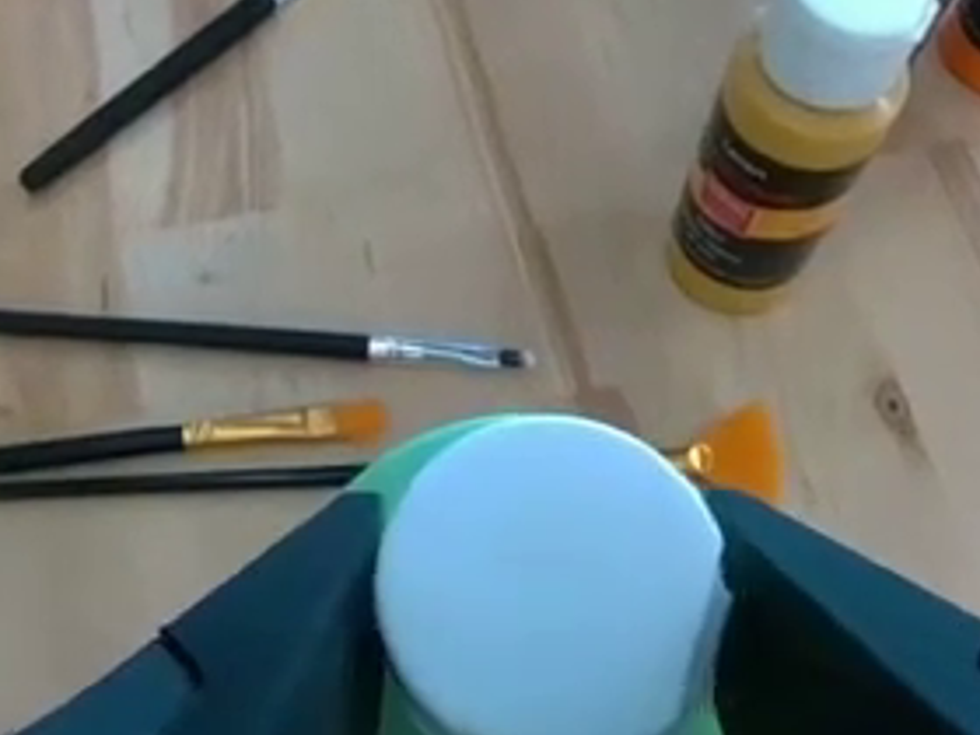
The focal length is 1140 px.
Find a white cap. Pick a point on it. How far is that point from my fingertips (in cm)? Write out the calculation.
Where the fingertips would meet: pixel (567, 546), depth ≈ 10.9 cm
White cap: pixel (551, 589), depth ≈ 8.9 cm
Ahead = object depth − fingertip depth = 8.9 − 10.9 = -2.0 cm
Right of the fingertips ≈ -0.3 cm
Down from the fingertips ≈ 0.0 cm
Distance = √(ahead² + right² + down²) = √((-2.0)² + (-0.3)² + 0.0²) = 2.0 cm
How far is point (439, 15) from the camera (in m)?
0.314
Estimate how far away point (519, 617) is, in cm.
8.7
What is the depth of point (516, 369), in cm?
27.0
